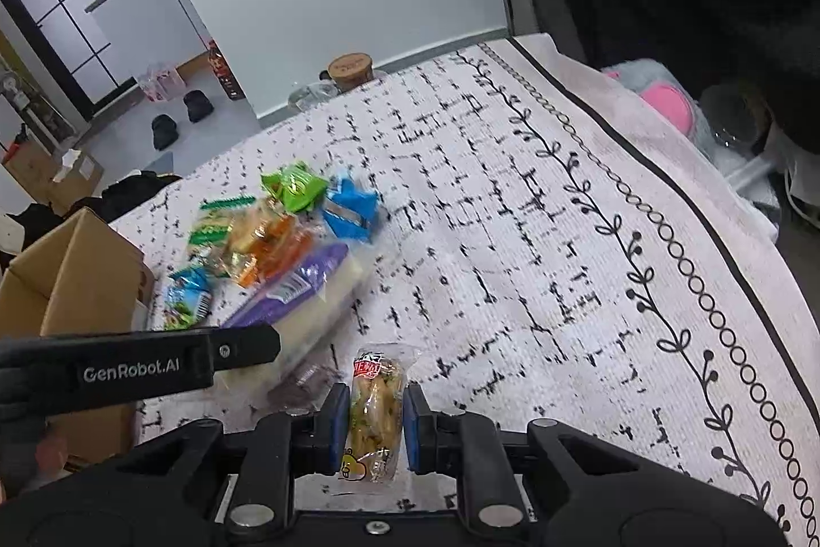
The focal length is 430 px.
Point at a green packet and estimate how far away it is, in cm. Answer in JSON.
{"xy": [295, 184], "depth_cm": 31.1}
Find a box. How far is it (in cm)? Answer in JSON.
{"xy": [80, 279], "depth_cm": 26.3}
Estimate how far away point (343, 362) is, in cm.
24.8
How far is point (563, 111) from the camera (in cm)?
28.8
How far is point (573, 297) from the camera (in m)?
0.214
